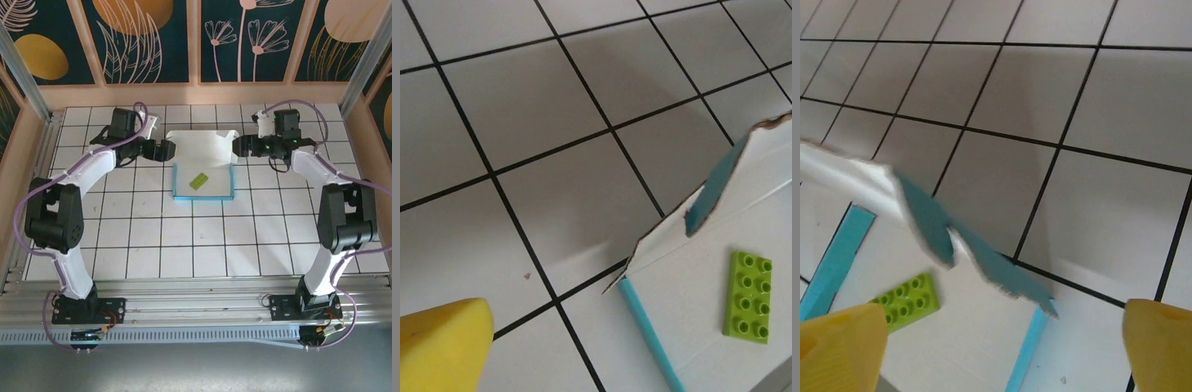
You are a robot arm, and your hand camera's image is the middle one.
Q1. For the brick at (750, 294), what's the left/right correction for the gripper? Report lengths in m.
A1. right 0.083 m

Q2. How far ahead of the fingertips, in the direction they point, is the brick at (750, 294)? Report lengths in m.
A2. 0.118 m

